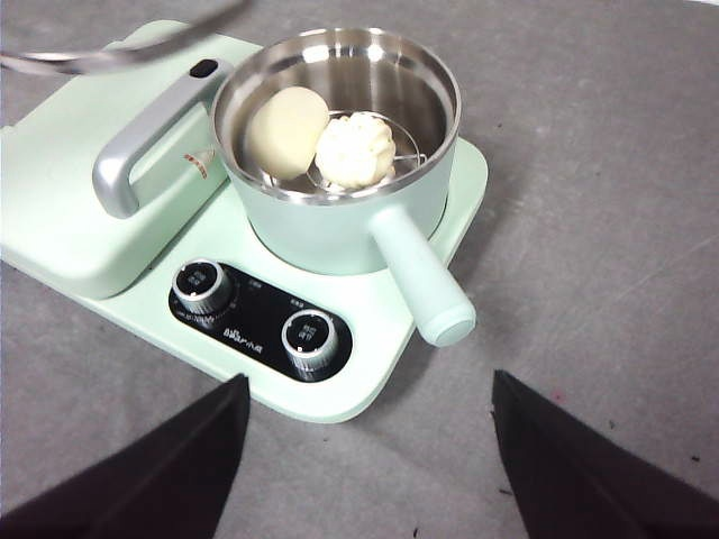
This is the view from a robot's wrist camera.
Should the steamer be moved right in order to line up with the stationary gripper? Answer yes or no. yes
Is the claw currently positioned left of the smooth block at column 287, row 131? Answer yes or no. no
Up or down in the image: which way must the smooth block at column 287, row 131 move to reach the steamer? down
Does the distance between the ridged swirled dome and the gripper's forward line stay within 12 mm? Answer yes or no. no
